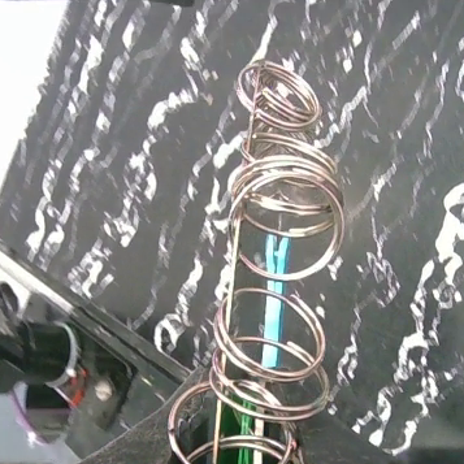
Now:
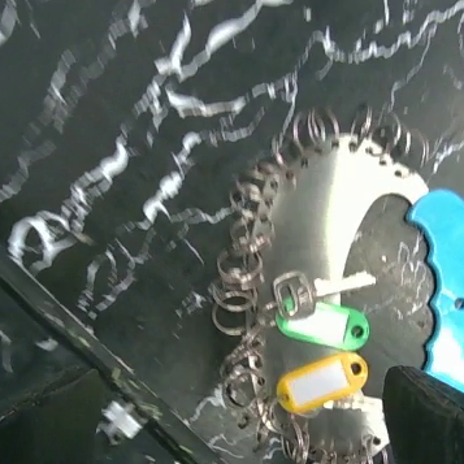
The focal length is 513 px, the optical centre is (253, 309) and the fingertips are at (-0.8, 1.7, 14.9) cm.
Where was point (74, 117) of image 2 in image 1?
[172, 257]
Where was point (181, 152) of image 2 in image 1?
[227, 252]
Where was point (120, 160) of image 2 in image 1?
[198, 270]
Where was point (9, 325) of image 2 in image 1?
[163, 390]
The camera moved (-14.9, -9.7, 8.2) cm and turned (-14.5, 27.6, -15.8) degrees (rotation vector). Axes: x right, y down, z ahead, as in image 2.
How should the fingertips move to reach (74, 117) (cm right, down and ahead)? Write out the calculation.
Match in image 1: (172, 257)
Lens distortion: small
Corrected for the turn = (172, 257) rotated by (14.5, -27.6, 15.8) degrees = (-97, 21)
Shift in x = -97 - 74 = -171 px
Pixels from centre = -97 - 253 = -350 px
Depth = (focal length · move right - pixels from centre · move ahead) / shift = (513 · (-14.9) - (-350) · 8.2) / (-171) = (-7643.7 - (-2870)) / (-171) = -4773.7 / (-171) = 27.9 cm
Right of the camera = (x - centre x) · depth / focal length = (74 - 253) · 27.9 / 513 = -9.7 cm
Down from the camera = (y - centre y) · depth / focal length = (117 - 309) · 27.9 / 513 = -10.4 cm
Offset = (right, down, depth) - fingertips = (-9.7, -10.4, 27.9) - (-0.8, 1.7, 14.9) = (-8.9, -12.1, 13.0) cm
Between the fingers? no
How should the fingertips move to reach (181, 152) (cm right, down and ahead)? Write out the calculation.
Match in image 1: (227, 252)
Lens distortion: small
Corrected for the turn = (227, 252) rotated by (14.5, -27.6, 15.8) degrees = (-16, 47)
Shift in x = -16 - 181 = -197 px
Pixels from centre = -16 - 253 = -269 px
Depth = (focal length · move right - pixels from centre · move ahead) / shift = (513 · (-14.9) - (-269) · 8.2) / (-197) = (-7643.7 - (-2205.8)) / (-197) = -5437.9 / (-197) = 27.6 cm
Right of the camera = (x - centre x) · depth / focal length = (181 - 253) · 27.6 / 513 = -3.9 cm
Down from the camera = (y - centre y) · depth / focal length = (152 - 309) · 27.6 / 513 = -8.4 cm
Offset = (right, down, depth) - fingertips = (-3.9, -8.4, 27.6) - (-0.8, 1.7, 14.9) = (-3.1, -10.1, 12.7) cm
Between the fingers? no
